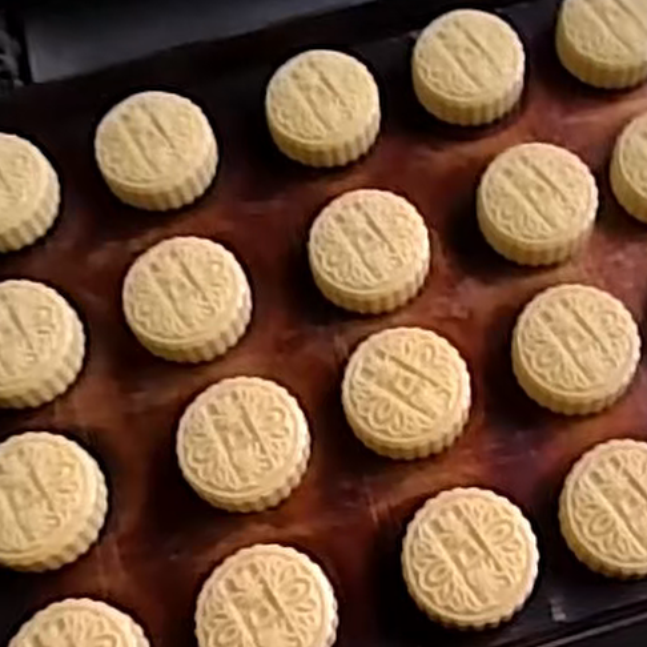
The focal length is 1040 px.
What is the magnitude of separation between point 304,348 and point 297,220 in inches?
3.20

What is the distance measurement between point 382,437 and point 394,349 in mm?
48

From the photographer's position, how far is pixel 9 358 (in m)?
0.574

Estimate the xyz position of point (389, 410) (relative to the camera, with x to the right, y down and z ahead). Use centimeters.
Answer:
(3.5, 4.5, 53.4)

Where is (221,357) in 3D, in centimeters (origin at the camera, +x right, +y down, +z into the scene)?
(-5.6, 1.9, 59.0)

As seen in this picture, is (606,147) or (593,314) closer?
(593,314)

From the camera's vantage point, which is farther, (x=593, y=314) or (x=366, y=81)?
(x=366, y=81)

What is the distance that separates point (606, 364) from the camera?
1.737 feet

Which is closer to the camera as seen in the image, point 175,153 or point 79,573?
point 79,573

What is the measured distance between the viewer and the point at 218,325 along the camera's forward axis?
0.573 metres

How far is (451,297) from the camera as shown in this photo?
23.15 inches

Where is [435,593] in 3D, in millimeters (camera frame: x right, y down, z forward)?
(55, 130, 495)

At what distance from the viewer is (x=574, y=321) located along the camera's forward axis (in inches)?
21.29

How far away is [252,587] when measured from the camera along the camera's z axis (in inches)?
19.91

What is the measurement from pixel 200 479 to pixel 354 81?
0.250 metres

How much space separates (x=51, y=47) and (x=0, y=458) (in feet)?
0.940

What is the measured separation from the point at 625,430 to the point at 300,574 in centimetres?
18.7

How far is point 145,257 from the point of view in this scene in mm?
592

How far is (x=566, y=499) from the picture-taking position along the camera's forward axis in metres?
0.509

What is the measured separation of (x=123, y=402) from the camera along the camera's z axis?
59.1cm

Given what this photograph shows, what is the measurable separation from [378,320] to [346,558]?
13.6cm
